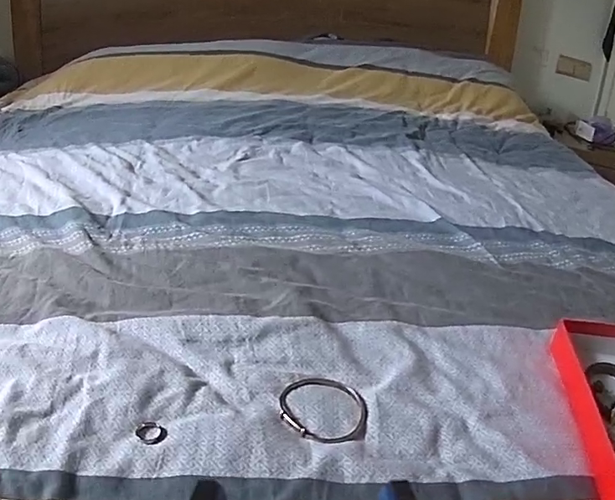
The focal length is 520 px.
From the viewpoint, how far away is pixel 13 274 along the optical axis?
0.536 m

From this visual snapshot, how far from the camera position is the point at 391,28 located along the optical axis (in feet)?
5.710

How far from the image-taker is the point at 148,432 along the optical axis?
0.352 m

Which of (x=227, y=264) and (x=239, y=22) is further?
(x=239, y=22)

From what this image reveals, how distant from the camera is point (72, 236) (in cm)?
61.4

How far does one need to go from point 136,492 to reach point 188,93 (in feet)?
3.862

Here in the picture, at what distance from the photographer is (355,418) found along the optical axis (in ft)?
1.266

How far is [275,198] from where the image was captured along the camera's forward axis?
29.69 inches

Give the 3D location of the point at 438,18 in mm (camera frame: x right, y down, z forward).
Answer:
(471, -875, 1732)

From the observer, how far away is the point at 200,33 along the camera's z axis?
1.702 m

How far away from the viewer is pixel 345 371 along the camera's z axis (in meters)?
0.430

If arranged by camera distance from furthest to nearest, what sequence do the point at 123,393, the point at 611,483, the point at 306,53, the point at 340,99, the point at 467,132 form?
the point at 306,53 → the point at 340,99 → the point at 467,132 → the point at 123,393 → the point at 611,483

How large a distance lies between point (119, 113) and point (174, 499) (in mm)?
1054

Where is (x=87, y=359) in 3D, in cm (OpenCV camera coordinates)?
(-19.2, 8.9, 41.2)

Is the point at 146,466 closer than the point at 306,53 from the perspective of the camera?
Yes

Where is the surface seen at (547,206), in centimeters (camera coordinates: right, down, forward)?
(42.4, -9.4, 85.0)

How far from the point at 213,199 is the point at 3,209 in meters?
0.327

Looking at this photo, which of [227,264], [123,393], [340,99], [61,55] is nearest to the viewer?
[123,393]

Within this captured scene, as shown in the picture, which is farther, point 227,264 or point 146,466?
point 227,264

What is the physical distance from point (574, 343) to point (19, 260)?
24.98 inches

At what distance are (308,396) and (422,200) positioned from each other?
0.467 m

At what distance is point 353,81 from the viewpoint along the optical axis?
4.693 ft

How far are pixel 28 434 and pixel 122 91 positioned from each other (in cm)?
117.4
